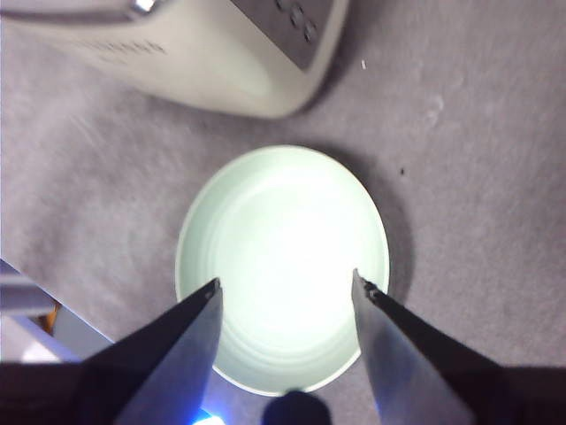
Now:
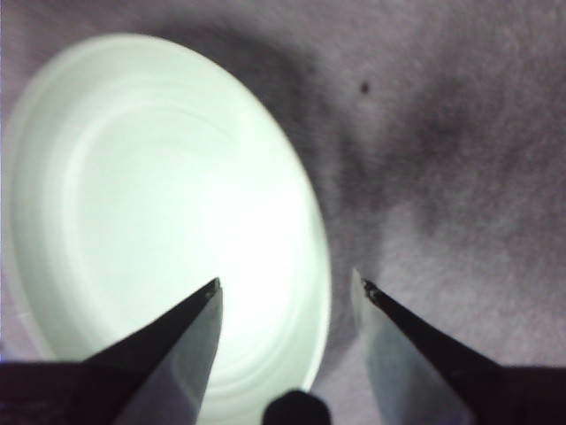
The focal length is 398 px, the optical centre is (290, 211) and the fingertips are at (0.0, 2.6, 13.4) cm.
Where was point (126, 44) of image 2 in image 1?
[267, 152]
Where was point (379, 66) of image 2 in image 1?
[410, 161]
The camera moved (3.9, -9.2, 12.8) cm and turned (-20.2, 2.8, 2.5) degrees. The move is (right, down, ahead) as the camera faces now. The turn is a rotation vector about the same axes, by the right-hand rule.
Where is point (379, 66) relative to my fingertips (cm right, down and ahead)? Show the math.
Match in image 1: (410, 161)
Lens distortion: small
With the camera's turn undone = (410, 161) rotated by (20.2, -2.8, -2.5) degrees = (396, 1)
Shift in y = 1 − 66 = -65 px
Pixels from centre = 1 − 211 = -210 px
Depth = (focal length × move down − pixels from centre × move ahead) ÷ shift = (398 × (-9.2) − (-210) × 12.8) ÷ (-65) = (-3661.6 − (-2688)) ÷ (-65) = -973.6 ÷ (-65) = 15.0 cm
Right of the camera = (x − centre x) × depth ÷ focal length = (379 − 290) × 15.0 ÷ 398 = 3.4 cm
Down from the camera = (y − centre y) × depth ÷ focal length = (66 − 211) × 15.0 ÷ 398 = -5.5 cm
From the fingertips = (right, down, depth) − fingertips = (3.4, -5.5, 15.0) − (0.0, 2.6, 13.4) = (3.4, -8.1, 1.6) cm
Between the fingers? no
